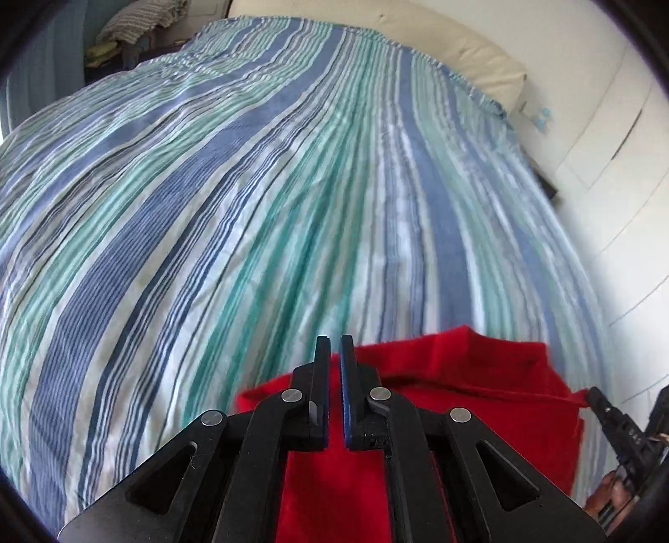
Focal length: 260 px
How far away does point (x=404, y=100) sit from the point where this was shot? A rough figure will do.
~69 centimeters

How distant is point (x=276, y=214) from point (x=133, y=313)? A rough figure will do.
~16 centimeters

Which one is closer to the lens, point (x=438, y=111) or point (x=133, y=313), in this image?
point (x=133, y=313)

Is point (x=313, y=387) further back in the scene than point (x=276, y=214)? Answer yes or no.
no

